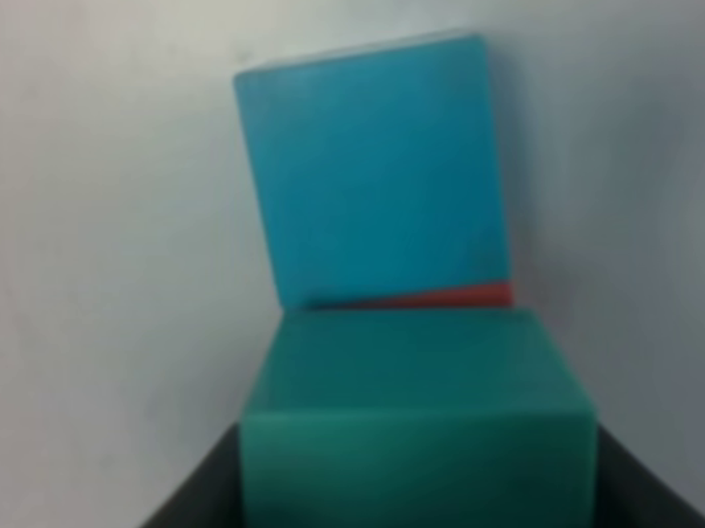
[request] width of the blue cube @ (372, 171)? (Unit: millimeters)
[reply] approximately 43 millimeters
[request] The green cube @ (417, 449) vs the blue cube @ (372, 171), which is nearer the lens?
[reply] the green cube
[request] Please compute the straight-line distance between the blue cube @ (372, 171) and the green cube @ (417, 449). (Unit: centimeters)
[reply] approximately 5.2 centimeters
